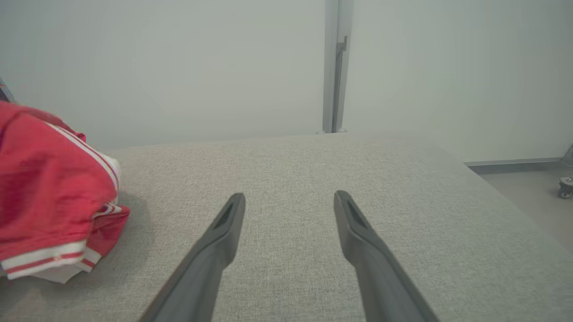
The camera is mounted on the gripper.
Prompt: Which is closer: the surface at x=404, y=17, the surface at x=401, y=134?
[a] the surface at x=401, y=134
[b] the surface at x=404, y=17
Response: a

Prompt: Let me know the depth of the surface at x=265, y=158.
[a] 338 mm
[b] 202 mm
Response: a

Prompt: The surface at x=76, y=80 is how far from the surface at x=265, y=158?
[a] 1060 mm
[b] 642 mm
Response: b

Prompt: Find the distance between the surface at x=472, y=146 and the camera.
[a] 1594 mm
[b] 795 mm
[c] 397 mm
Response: b

